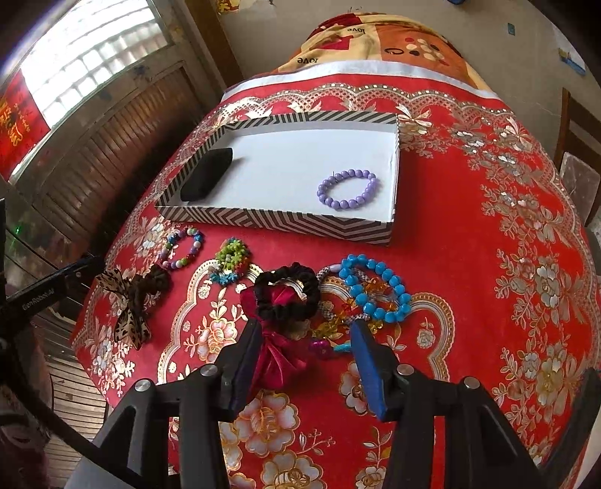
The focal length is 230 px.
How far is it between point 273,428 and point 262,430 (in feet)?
0.033

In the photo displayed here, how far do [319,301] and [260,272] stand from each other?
0.078 m

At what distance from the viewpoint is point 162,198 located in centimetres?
30.4

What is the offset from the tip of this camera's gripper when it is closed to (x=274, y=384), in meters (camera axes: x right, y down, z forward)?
(-0.022, 0.053, 0.031)

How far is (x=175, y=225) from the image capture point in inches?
12.42

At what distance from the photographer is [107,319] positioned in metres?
0.269

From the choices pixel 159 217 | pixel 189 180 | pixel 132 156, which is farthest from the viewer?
pixel 132 156

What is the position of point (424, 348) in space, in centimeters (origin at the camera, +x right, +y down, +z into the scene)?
(10.1, 6.7, 16.5)

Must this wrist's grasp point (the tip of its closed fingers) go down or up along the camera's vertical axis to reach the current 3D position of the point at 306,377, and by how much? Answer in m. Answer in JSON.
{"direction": "down", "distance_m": 0.055}

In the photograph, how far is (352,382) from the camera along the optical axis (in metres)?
0.167

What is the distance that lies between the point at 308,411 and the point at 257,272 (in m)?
0.144

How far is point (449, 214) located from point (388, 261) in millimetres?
99

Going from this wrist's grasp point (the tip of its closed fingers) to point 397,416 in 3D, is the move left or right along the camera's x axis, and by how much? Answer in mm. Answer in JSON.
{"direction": "right", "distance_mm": 32}

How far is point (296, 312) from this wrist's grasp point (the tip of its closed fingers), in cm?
4.9

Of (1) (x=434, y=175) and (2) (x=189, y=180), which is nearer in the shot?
(1) (x=434, y=175)

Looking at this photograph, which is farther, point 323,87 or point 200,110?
point 200,110

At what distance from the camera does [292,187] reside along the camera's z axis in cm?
28.4

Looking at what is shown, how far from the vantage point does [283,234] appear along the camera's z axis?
25.3 centimetres

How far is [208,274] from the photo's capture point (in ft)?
0.830

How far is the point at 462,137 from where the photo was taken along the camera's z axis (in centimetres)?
27.5

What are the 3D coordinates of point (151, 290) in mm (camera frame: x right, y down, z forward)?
(-189, 29, 246)

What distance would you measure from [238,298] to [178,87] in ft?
2.456

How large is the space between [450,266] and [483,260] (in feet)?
0.141

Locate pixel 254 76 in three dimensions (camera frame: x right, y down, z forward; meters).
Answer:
(-0.128, -0.507, 0.455)

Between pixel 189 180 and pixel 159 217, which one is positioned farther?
pixel 159 217

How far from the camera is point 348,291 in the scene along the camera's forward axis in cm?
20.5

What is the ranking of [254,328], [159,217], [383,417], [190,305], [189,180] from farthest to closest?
[159,217]
[189,180]
[190,305]
[254,328]
[383,417]
